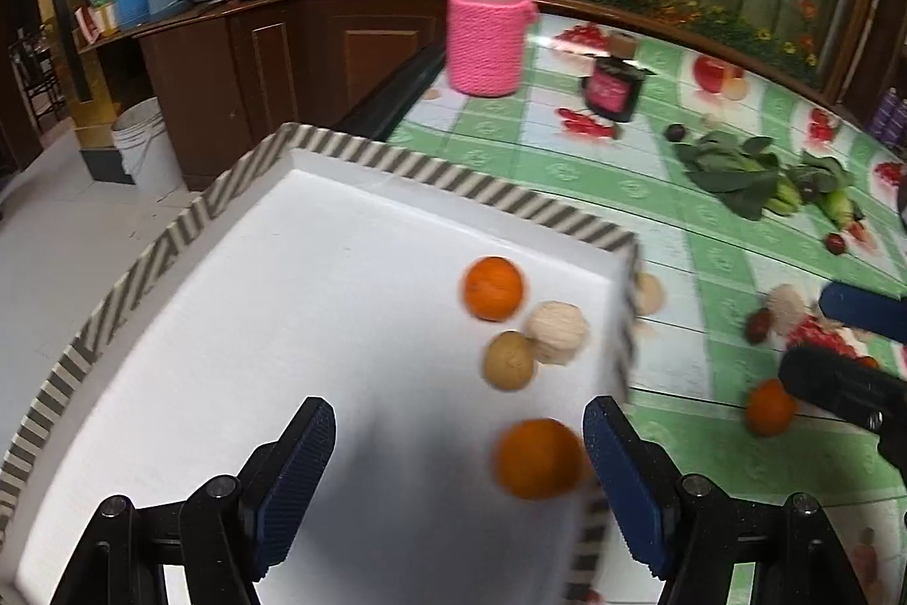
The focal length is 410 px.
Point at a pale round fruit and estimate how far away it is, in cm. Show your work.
Position in the image: (557, 331)
Opposite edges: (541, 302), (572, 359)
Apparent span = √((572 − 541)² + (359 − 302)²) = 65 px
Real span ≈ 3.0 cm
Depth = focal length × real span ÷ apparent span = 410 × 3.0 ÷ 65 = 18.9 cm
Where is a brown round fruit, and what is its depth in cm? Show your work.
Position in the image: (509, 360)
Opposite edges: (503, 390), (515, 331)
Apparent span = √((515 − 503)² + (390 − 331)²) = 60 px
Real span ≈ 2.6 cm
Depth = focal length × real span ÷ apparent span = 410 × 2.6 ÷ 60 = 17.8 cm
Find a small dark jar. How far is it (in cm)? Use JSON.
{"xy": [609, 90], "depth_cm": 35.8}
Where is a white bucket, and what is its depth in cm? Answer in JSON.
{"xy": [142, 146], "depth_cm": 121.7}
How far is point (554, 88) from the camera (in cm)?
42.0
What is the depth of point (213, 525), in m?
0.057
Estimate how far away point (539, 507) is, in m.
0.149
